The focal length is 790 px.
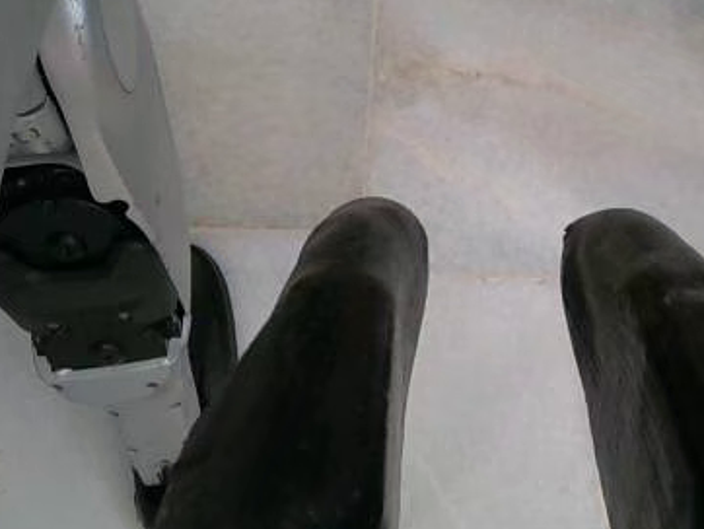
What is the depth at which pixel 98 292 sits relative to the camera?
0.32 m

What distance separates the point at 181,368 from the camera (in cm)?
38.5

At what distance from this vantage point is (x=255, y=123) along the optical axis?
58.5cm

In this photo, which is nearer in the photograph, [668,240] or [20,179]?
[668,240]

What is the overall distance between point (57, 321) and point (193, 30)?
32.6 cm

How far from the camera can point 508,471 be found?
563 mm

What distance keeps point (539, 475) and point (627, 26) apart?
1.177 feet

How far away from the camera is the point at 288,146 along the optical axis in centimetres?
58.3

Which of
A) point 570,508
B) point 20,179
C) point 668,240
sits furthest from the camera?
point 570,508

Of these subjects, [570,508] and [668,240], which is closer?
[668,240]

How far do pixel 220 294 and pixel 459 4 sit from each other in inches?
11.26

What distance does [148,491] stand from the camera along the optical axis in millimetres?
539

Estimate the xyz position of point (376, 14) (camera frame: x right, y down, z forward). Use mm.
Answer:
(18, -192, 599)

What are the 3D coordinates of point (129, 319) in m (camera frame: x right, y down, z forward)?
(-0.089, 0.022, 0.335)

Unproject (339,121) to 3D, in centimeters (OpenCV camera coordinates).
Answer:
(-0.9, -10.6, 58.7)

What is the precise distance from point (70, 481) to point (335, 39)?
356mm

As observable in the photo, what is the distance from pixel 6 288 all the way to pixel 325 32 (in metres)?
0.35

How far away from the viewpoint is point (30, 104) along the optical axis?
252mm

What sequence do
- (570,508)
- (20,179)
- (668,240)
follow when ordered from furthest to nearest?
(570,508) > (20,179) > (668,240)

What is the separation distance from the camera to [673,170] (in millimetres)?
593

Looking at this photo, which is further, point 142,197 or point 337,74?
point 337,74

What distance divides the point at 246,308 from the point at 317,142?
130 millimetres

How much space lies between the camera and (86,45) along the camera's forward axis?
9.41 inches
